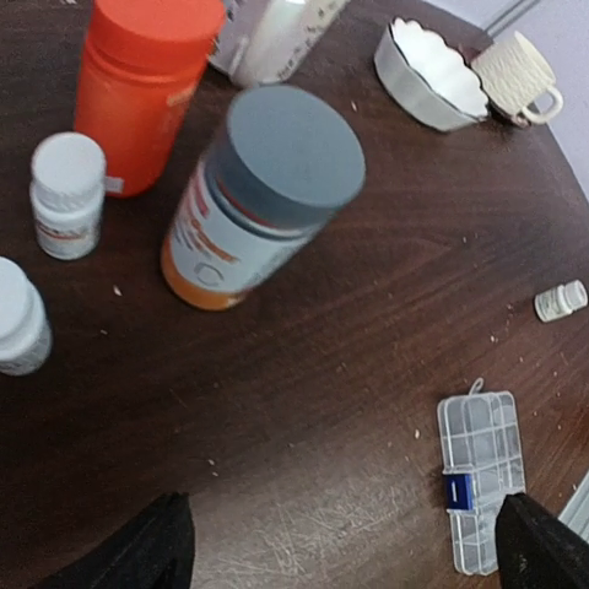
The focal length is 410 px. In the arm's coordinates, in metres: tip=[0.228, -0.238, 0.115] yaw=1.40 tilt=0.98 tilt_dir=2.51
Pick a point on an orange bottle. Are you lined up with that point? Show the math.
Orange bottle: pixel (147, 48)
Spot straight below the gripper: (221, 495)
Gap right in the image ≈ -0.079 m
Gap up in the image ≈ 0.136 m
Image right, in the arm's axes = (cos(yaw), sin(yaw)) = (cos(1.40), sin(1.40)) = (0.170, 0.985)
Image up, in the arm's axes = (-sin(yaw), cos(yaw)) = (-0.985, 0.170)
Move = gap right × image right + gap up × image up = -0.079 × (0.170, 0.985) + 0.136 × (-0.985, 0.170) = (-0.147, -0.055) m
Goal = tip + move = (0.228, -0.238) + (-0.147, -0.055) = (0.081, -0.293) m
Length of the move = √((-0.147)² + (-0.055)²) = 0.157 m
Lined up (within 0.02 m)? 0.157 ≥ 0.02, so no
